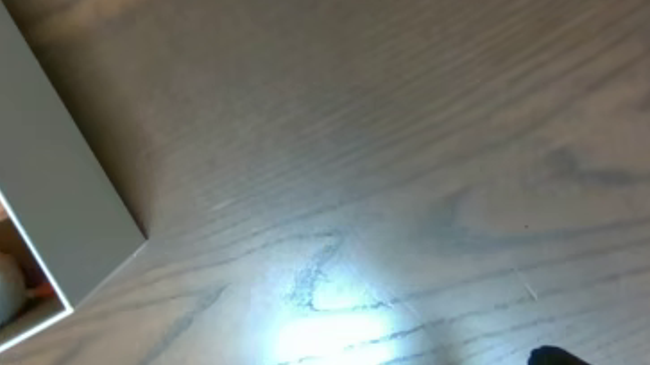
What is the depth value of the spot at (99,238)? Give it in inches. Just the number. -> 12.6
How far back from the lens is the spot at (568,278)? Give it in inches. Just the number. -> 14.1
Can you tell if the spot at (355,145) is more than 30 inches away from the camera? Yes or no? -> no
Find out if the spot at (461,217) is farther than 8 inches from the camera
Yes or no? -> yes
